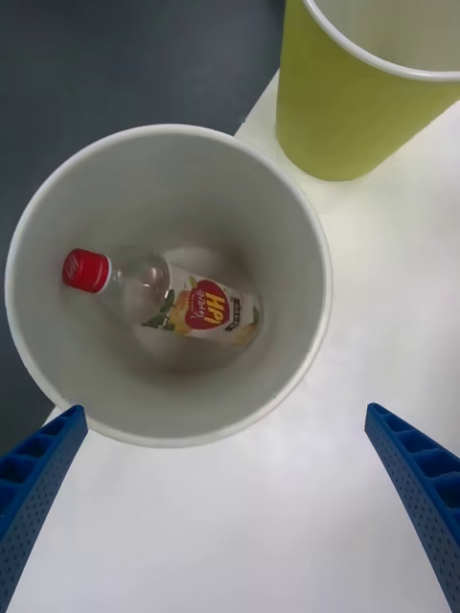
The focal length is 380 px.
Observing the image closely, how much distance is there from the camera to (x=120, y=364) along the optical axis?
35.2 centimetres

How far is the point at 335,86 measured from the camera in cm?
30.4

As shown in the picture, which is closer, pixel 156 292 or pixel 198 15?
pixel 156 292

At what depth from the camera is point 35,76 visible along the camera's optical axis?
885mm

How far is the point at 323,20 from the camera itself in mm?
260

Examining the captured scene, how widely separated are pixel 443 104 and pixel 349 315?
0.24m

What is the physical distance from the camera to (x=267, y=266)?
36.7cm

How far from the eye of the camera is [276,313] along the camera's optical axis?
1.222 feet

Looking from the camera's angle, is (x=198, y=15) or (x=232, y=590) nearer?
(x=232, y=590)

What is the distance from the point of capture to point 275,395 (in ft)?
0.79

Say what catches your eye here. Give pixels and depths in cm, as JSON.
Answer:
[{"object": "bottle", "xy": [167, 303], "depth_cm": 32.0}, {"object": "green bin", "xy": [354, 105], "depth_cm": 31.6}, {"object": "gray bin", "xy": [297, 315], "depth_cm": 30.0}]

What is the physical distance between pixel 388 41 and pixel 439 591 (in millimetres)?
647

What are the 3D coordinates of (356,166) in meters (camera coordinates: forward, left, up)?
(0.442, -0.150, 0.168)

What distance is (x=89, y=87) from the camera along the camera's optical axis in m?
0.84

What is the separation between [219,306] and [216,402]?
0.335 feet

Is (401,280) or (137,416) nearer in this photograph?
(137,416)

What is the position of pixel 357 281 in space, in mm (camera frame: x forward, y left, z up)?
(481, -165, 35)

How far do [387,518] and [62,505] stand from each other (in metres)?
0.39
